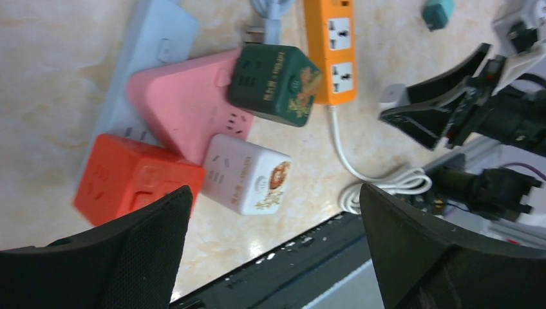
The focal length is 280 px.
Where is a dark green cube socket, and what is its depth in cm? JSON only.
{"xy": [275, 80], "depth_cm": 21.6}
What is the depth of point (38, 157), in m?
0.217
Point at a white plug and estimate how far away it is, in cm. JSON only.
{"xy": [247, 167], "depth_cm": 21.6}
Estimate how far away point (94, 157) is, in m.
0.193
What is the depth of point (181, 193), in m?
0.130
